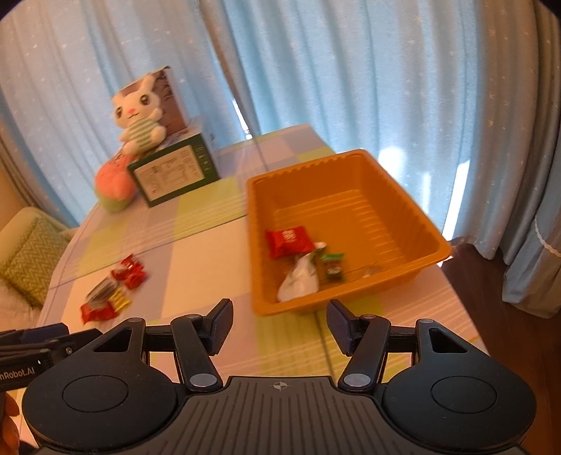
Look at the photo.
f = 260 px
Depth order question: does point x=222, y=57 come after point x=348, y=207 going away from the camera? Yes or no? yes
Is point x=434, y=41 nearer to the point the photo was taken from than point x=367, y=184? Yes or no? no
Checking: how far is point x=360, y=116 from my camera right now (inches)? Roughly 29.8 inches from the viewpoint.
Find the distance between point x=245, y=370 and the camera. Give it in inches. Depth: 10.6 inches.
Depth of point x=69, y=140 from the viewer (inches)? I'd estimate 34.1 inches.
